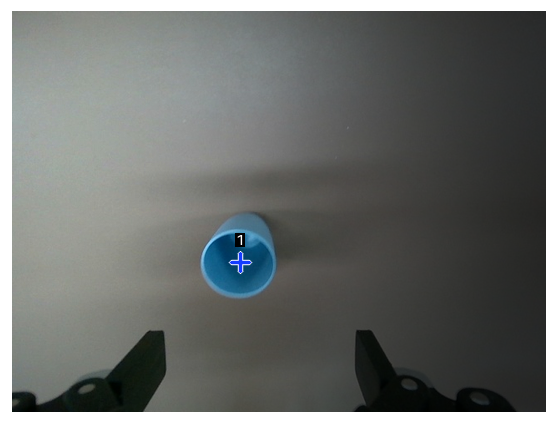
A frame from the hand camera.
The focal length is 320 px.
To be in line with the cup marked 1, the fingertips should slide 0.044 m to the left.
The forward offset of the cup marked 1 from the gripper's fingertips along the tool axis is 0.257 m.
